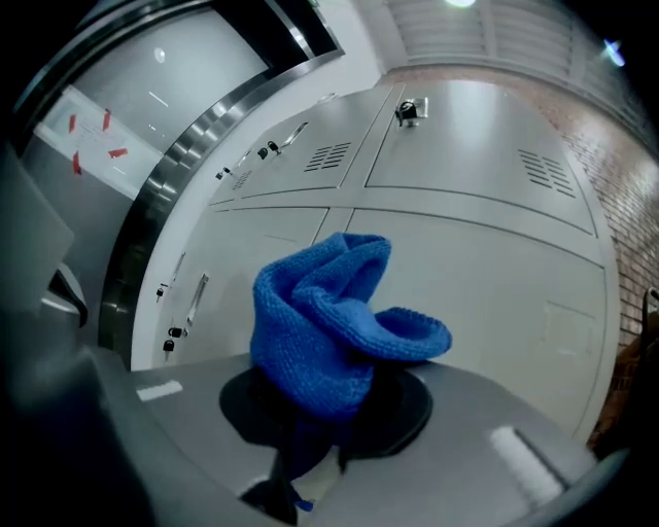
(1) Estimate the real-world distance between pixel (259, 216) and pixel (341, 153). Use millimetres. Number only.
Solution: 159
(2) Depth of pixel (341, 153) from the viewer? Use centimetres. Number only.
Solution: 20.4
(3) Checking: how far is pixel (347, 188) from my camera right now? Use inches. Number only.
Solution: 6.6
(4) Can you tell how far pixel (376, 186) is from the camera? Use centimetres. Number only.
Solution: 15.3
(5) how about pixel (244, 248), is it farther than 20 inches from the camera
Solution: No
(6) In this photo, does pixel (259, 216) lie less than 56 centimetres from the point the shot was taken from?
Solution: Yes
